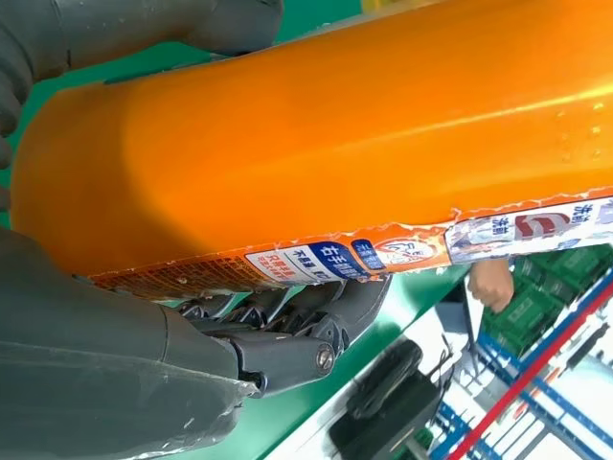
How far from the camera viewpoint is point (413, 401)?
35.01 inches

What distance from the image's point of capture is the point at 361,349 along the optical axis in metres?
0.729

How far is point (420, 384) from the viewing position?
35.43 inches

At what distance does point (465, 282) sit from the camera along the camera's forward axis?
33.00 inches
